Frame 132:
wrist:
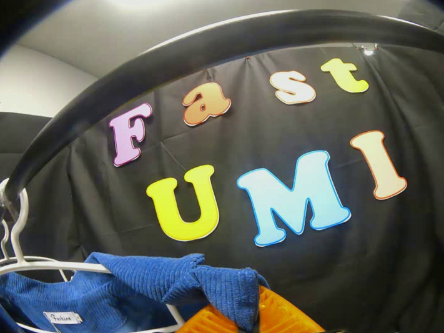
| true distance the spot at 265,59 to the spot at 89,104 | 119 cm |
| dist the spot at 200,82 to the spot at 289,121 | 55 cm |
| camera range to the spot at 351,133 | 74 cm |
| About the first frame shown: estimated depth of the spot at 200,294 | 10 cm |
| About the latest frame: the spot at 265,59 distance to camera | 95 cm |
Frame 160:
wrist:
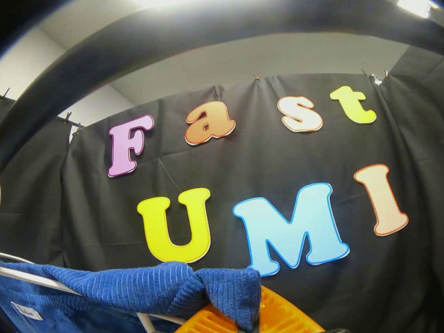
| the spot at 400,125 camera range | 66 cm |
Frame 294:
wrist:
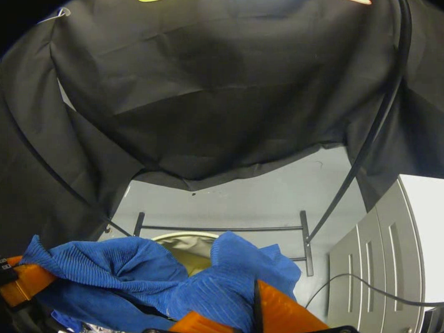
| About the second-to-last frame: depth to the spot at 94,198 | 94 cm |
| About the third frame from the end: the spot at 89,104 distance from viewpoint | 114 cm |
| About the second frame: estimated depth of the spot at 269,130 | 91 cm |
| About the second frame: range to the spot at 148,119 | 107 cm |
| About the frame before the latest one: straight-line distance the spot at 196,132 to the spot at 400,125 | 103 cm |
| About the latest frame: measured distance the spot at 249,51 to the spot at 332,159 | 86 cm |
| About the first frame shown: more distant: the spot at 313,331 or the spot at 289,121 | the spot at 289,121 |
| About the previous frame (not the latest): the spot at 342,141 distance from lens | 77 cm |
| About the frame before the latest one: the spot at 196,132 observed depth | 99 cm |
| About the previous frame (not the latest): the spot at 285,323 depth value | 7 cm |
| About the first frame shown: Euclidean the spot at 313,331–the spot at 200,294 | 8 cm |
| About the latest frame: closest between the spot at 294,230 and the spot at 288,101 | the spot at 288,101 |
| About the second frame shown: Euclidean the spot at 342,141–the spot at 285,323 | 90 cm |
